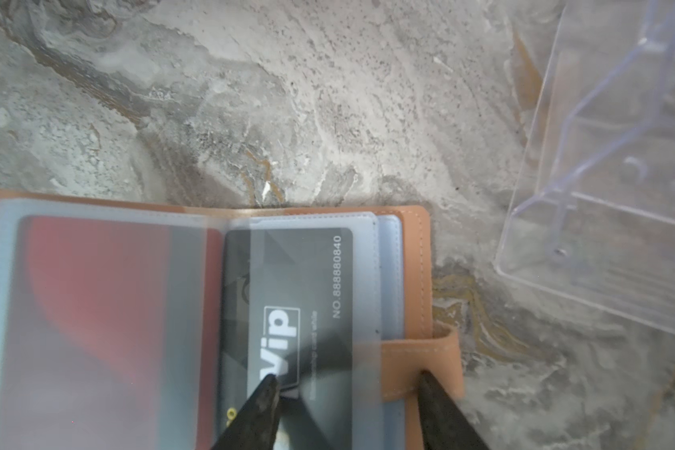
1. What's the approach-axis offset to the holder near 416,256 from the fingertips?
2.6 cm more.
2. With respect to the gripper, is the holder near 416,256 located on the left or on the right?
From what I can see, right.
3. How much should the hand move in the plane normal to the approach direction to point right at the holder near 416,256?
It's 2.4 cm to the right and 3.6 cm up.
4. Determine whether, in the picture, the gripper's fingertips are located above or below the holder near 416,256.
In the picture, the gripper's fingertips are below the holder near 416,256.
